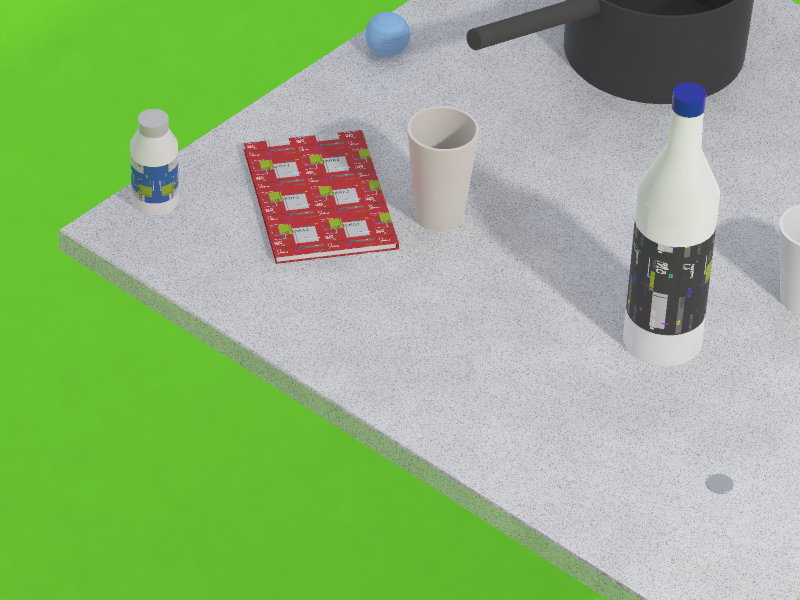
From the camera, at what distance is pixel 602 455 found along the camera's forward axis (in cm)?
303.8

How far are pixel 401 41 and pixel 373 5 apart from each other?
120.6 centimetres

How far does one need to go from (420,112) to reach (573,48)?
0.290m

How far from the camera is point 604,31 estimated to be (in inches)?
133.73

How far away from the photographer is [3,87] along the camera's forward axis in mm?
4488

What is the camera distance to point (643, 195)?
302.4 cm

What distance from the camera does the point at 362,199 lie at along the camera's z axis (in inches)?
129.54

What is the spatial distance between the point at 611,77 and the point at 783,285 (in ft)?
1.182

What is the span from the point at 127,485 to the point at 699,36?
3.173 feet

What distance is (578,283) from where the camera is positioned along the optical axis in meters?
3.218

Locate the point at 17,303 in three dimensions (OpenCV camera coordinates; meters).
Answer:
(-0.484, 0.004, 4.158)

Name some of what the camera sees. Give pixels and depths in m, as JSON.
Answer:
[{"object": "book", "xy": [320, 196], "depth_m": 3.292}, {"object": "bottle", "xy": [673, 242], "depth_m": 3.029}]

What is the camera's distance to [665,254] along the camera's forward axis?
3.040m

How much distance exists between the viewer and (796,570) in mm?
2935

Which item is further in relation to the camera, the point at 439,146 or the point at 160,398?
the point at 160,398

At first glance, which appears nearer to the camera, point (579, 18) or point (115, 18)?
point (579, 18)

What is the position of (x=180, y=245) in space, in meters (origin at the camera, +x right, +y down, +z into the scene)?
(-0.217, -0.054, 3.243)
